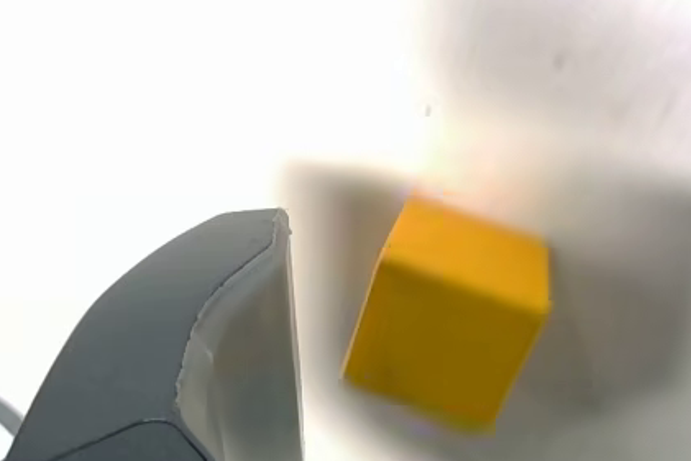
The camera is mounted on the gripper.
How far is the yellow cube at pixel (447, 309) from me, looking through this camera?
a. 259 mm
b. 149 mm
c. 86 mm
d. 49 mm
b
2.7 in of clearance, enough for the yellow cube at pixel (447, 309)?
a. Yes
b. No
a
